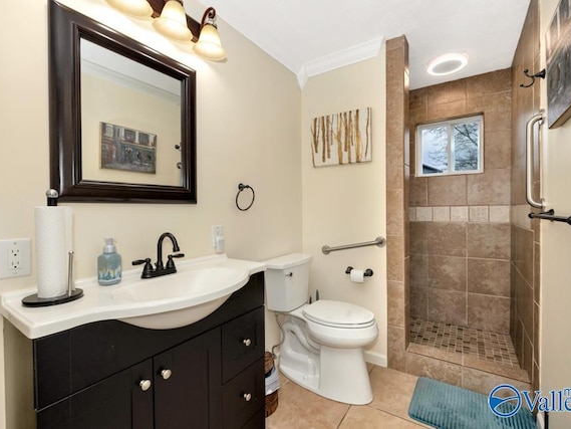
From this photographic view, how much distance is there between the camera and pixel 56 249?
3.00 ft

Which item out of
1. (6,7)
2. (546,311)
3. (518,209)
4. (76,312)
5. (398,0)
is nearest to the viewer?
(76,312)

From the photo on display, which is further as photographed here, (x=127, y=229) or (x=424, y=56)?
(x=424, y=56)

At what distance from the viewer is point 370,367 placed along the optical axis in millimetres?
2057

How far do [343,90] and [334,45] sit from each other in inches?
12.8

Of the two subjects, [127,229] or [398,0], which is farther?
[398,0]

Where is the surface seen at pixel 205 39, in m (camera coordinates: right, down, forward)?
(-0.41, -0.90, 1.45)

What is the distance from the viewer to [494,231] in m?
2.37

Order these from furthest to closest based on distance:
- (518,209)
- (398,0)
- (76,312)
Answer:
(518,209), (398,0), (76,312)

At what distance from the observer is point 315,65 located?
2315mm

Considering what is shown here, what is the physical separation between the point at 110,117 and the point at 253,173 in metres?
0.90

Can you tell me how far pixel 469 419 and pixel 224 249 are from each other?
5.48 feet

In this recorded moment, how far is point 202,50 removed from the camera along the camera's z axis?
58.3 inches

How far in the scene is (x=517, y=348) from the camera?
196 cm

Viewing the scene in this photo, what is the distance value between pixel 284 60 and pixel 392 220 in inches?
58.8

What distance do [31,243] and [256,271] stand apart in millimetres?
840

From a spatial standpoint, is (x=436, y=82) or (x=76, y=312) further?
(x=436, y=82)

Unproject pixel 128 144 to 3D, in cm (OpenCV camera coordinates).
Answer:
(-70, -31, 127)

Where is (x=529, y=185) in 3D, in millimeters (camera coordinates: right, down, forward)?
(1189, -142, 1330)

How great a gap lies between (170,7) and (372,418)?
2.32 meters

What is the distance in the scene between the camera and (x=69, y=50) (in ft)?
3.50

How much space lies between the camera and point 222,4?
165 centimetres

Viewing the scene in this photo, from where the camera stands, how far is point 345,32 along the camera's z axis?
194 cm
